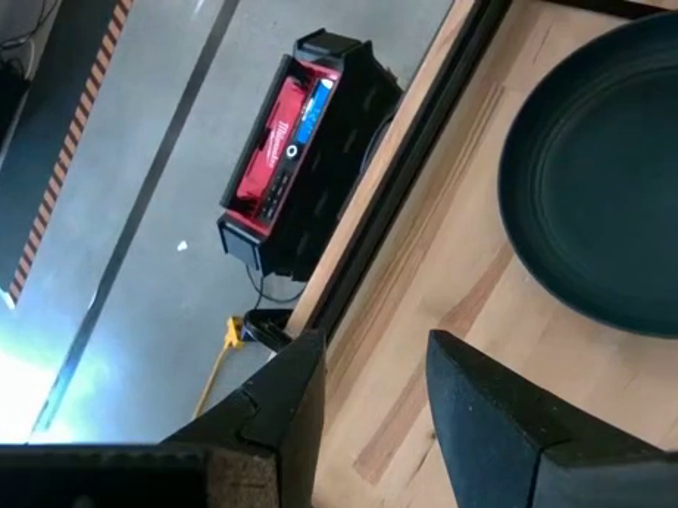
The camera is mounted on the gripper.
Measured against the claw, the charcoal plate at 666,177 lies right.
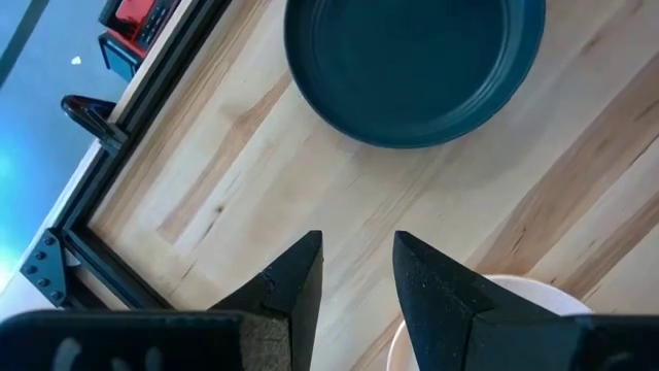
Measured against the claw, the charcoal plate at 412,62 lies right.
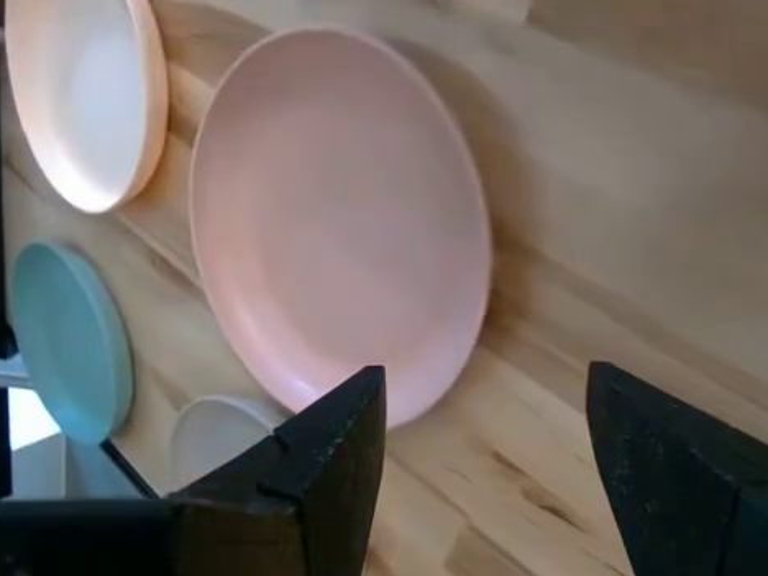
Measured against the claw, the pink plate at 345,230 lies left.
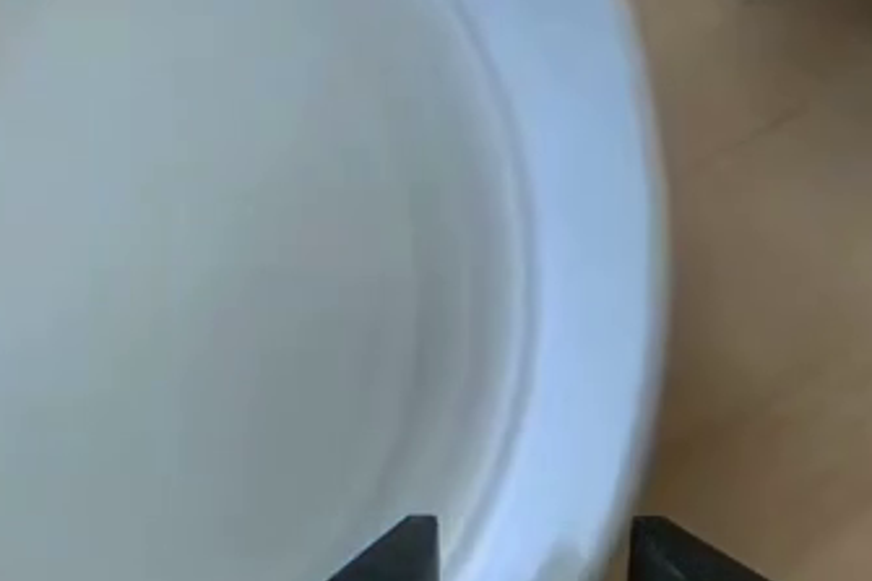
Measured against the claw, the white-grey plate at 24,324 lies left.
